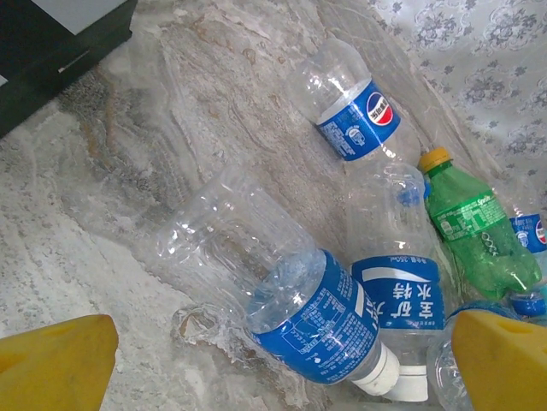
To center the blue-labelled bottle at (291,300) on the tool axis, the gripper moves 0.5 cm to the right and 4.1 cm down.
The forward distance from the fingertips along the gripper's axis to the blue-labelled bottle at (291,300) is 6.1 cm.
